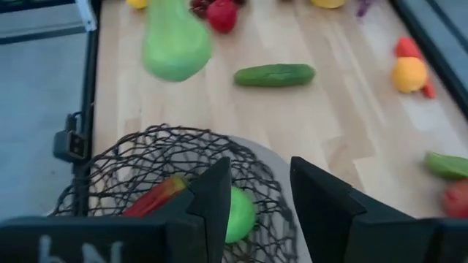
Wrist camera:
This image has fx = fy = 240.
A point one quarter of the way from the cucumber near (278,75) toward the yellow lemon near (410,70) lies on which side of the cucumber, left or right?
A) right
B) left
A

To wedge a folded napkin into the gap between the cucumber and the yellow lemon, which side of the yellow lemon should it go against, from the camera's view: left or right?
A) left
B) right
A

